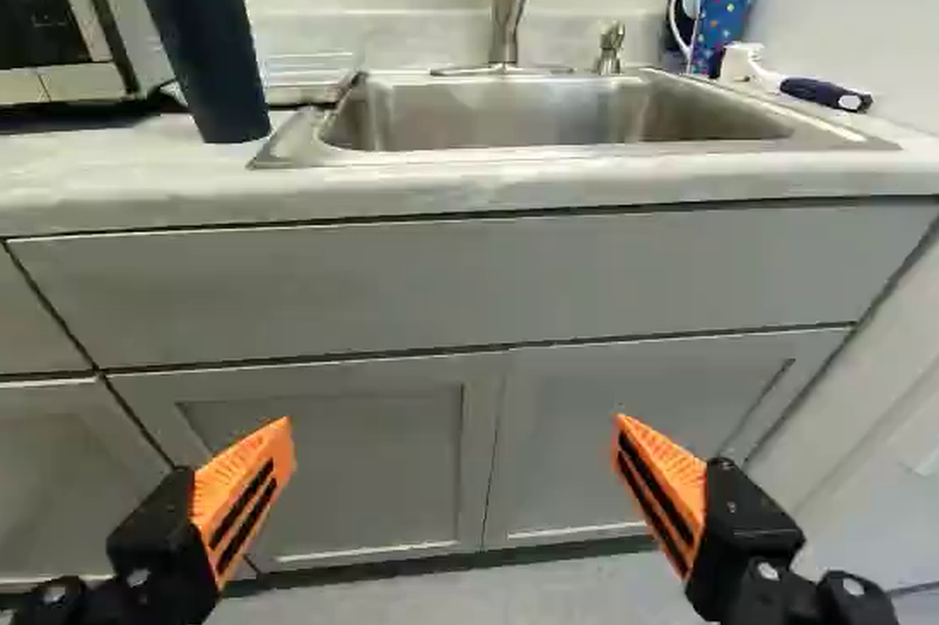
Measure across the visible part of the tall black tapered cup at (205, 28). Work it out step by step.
True size ≈ 7.8 cm
Edges: (160, 38), (248, 20)
Size in pixels = sqrt((248 - 160)^2 + (38 - 20)^2) = 90 px
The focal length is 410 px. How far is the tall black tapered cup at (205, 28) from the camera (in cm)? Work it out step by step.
Depth = focal length * true size / size in pixels = 410 * 7.8 / 90 = 35.5 cm
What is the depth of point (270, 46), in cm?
74.3
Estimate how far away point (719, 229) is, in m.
0.39
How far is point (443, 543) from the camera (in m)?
0.77
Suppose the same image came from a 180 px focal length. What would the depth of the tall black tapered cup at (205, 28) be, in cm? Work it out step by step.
Depth = focal length * true size / size in pixels = 180 * 7.8 / 90 = 15.6 cm
